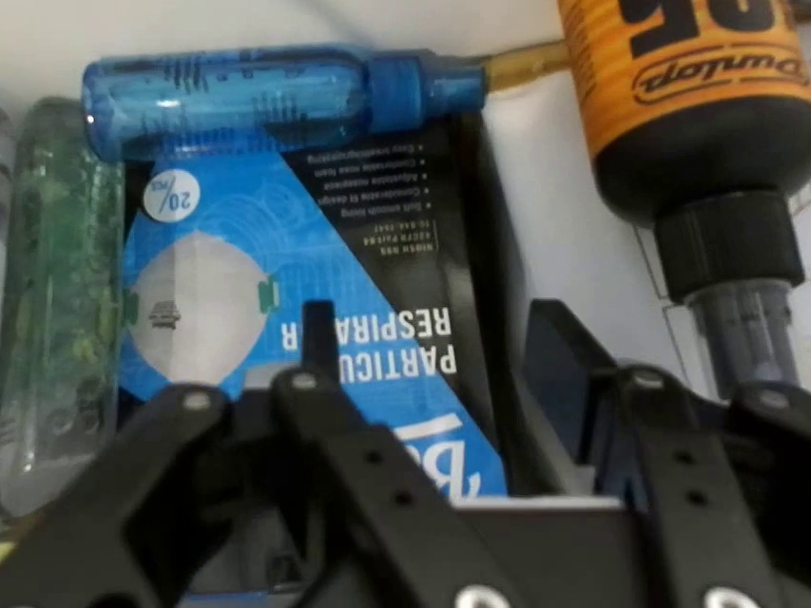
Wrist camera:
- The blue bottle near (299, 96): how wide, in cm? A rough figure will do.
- 3 centimeters or so.
